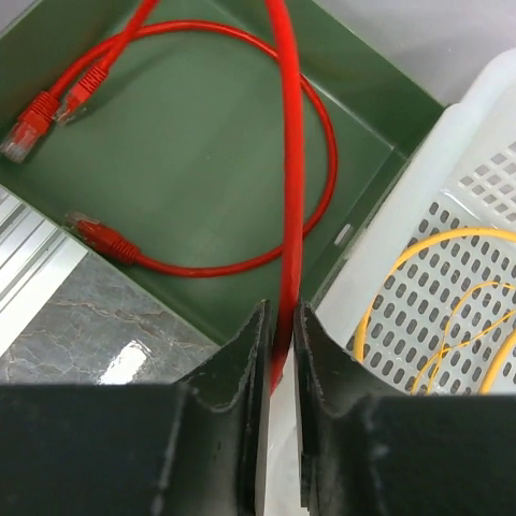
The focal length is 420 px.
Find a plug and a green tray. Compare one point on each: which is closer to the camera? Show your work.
Plug: at (34, 120), depth ≈ 23.9 cm
Green tray: at (172, 158), depth ≈ 26.4 cm
Depths: 23.9 < 26.4
Answer: plug
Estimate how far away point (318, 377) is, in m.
0.081
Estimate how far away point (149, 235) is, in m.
0.255
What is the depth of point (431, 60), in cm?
26.2
